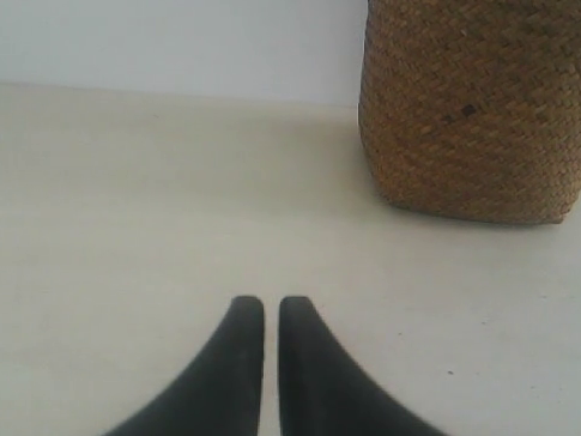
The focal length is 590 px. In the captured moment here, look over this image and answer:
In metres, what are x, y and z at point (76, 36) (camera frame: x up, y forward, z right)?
(0.202, 0.649, -0.238)

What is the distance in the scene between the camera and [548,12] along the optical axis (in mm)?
388

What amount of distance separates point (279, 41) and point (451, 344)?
0.403 metres

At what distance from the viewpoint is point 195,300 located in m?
0.401

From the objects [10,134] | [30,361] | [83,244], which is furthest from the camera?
[10,134]

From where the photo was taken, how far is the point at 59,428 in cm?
31.3

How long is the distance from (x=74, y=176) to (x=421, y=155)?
0.981ft

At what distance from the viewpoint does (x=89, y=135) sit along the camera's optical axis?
0.583m

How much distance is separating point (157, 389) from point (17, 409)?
7.4cm

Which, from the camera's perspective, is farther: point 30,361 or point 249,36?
point 249,36

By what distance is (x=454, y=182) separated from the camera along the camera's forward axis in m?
0.480

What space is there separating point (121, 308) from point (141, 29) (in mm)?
374

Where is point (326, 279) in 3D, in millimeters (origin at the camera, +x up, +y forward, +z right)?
(-45, 430, 26)

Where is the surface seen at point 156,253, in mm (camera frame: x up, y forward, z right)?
(-26, 439, -100)

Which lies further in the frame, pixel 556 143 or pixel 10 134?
pixel 10 134

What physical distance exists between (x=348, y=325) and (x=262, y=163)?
0.731 feet

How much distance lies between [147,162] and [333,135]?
19.8 cm

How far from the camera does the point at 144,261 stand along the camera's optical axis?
430 millimetres

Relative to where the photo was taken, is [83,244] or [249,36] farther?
[249,36]

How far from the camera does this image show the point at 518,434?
0.334 m

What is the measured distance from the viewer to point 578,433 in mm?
338

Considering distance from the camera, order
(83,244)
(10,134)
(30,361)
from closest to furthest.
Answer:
(30,361)
(83,244)
(10,134)

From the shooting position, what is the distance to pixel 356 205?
0.515 m
